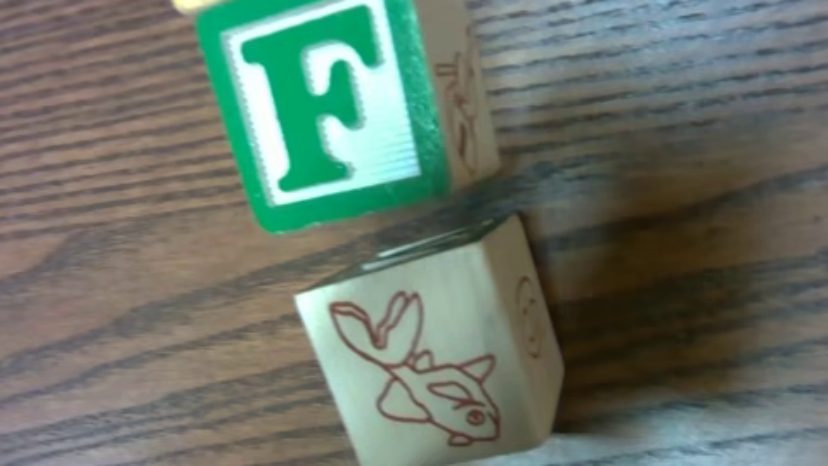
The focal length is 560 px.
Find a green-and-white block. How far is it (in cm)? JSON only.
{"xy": [345, 71], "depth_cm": 6.9}
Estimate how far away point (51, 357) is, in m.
0.14
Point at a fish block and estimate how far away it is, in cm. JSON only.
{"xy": [430, 330], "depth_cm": 7.7}
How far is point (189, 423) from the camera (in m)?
0.13
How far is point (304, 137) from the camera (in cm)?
7.3
